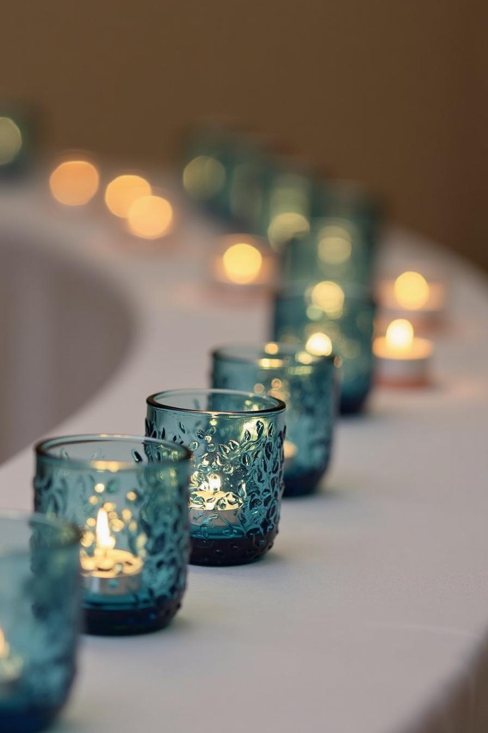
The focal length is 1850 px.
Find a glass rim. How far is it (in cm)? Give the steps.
Pixel: (108, 438)
Endpoints: (34, 450), (191, 454)
Size in pixels = sqrt((191 - 34)**2 + (454 - 450)**2) = 157 px
Real size ~ 8.2 cm
Distance = focal length * real size / size in pixels = 1850 * 8.2 / 157 = 96.6 cm
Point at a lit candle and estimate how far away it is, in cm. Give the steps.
Pixel: (110, 564)
Endpoints: (99, 509), (120, 595)
Size in pixels = sqrt((120 - 99)**2 + (595 - 509)**2) = 89 px
Real size ~ 4.5 cm
Distance = focal length * real size / size in pixels = 1850 * 4.5 / 89 = 93.5 cm
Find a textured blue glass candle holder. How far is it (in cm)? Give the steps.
Pixel: (122, 524)
Endpoints: (96, 436), (153, 630)
Size in pixels = sqrt((153 - 96)**2 + (630 - 436)**2) = 202 px
Real size ~ 10.2 cm
Distance = focal length * real size / size in pixels = 1850 * 10.2 / 202 = 93.4 cm
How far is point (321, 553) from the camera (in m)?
1.10
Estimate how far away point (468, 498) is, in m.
1.24
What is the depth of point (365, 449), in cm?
140.3
